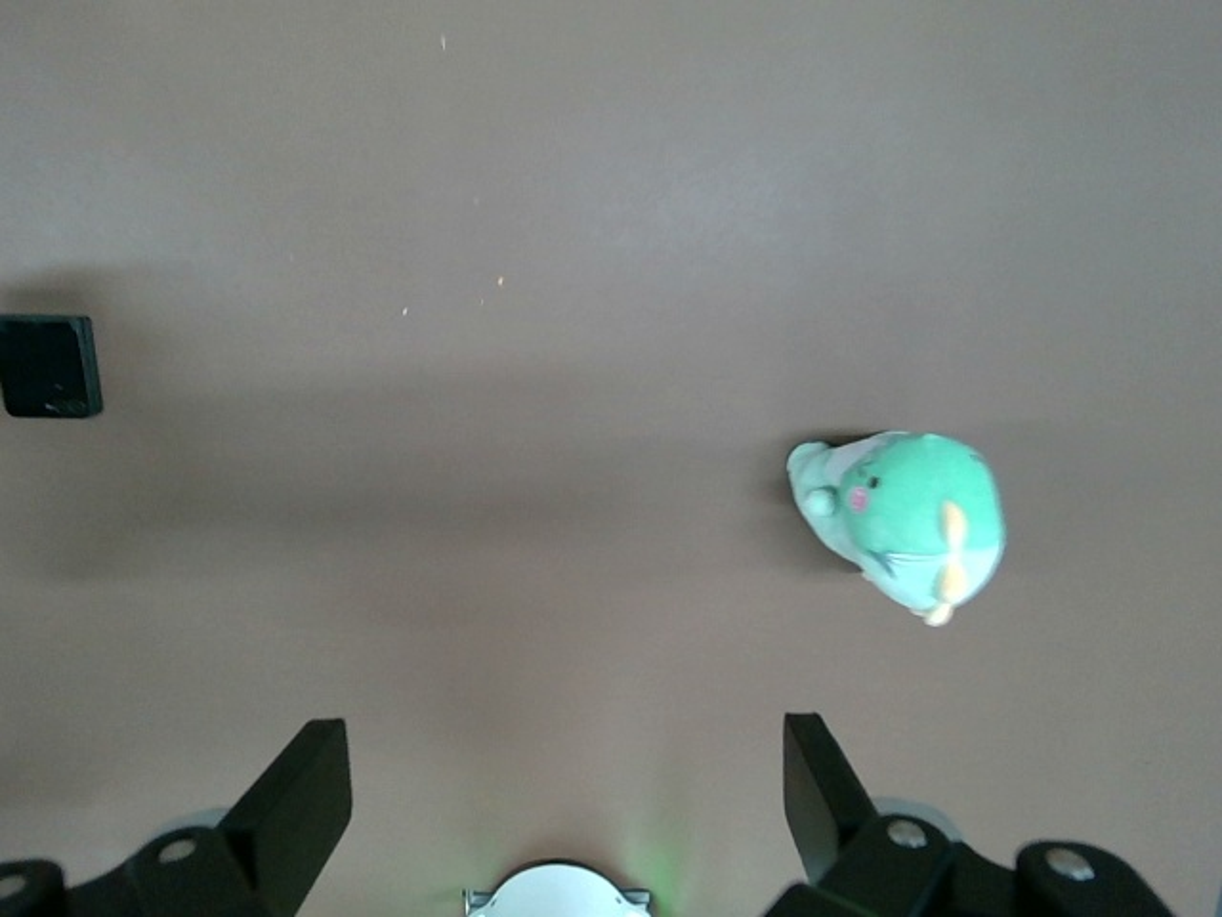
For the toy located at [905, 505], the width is 14.2 cm.
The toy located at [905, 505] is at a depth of 46.1 cm.
